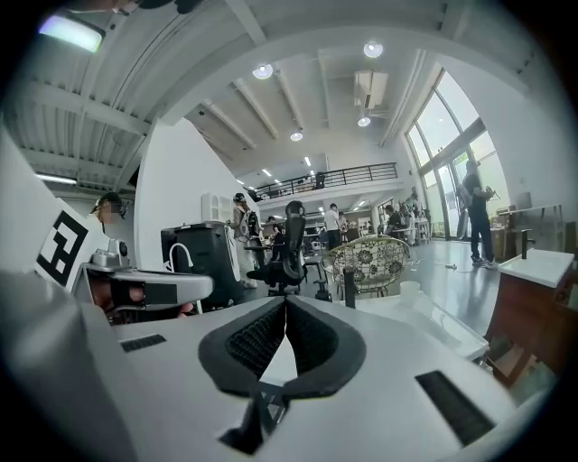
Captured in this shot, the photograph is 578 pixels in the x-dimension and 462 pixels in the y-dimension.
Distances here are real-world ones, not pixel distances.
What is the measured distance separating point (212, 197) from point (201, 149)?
4.436 ft

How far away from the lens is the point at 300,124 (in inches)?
204.22

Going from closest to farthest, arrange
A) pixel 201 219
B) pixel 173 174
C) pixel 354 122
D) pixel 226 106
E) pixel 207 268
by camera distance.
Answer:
pixel 207 268
pixel 173 174
pixel 201 219
pixel 226 106
pixel 354 122

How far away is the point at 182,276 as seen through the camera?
0.390ft

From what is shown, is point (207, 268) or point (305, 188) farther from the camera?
point (305, 188)

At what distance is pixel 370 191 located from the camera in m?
5.268

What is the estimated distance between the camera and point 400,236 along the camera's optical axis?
2.422 meters

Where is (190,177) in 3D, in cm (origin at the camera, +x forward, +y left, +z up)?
(237.1, 202.7, 105.5)

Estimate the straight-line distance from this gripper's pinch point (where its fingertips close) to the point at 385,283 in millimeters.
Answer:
788

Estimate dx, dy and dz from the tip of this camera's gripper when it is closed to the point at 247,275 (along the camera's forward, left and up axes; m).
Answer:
(1.251, 0.414, -0.449)

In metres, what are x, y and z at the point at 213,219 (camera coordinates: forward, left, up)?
(2.649, 1.561, 0.176)

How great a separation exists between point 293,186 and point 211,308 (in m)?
6.161

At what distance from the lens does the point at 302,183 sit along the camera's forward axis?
639.4 cm

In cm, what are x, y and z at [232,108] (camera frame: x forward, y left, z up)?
(414.8, 219.9, 475.5)

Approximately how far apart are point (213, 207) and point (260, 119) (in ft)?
15.804

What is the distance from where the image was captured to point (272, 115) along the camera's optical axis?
4875mm

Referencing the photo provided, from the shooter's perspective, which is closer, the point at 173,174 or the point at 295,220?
the point at 295,220

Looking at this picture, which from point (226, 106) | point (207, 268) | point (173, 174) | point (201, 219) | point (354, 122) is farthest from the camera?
point (354, 122)

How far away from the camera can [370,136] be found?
4.986 metres

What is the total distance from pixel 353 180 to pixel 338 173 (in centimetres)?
74.9

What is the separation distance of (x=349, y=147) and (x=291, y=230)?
20.412ft

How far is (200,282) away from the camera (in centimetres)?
12.7

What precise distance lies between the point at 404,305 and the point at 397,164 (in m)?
6.828

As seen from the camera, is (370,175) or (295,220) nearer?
(295,220)

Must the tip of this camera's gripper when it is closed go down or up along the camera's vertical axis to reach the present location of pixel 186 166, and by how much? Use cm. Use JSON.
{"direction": "up", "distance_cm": 132.3}

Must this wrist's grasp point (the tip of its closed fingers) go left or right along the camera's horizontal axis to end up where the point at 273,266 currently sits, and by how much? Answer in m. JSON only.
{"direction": "left", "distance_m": 0.133}

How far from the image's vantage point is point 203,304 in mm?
1193
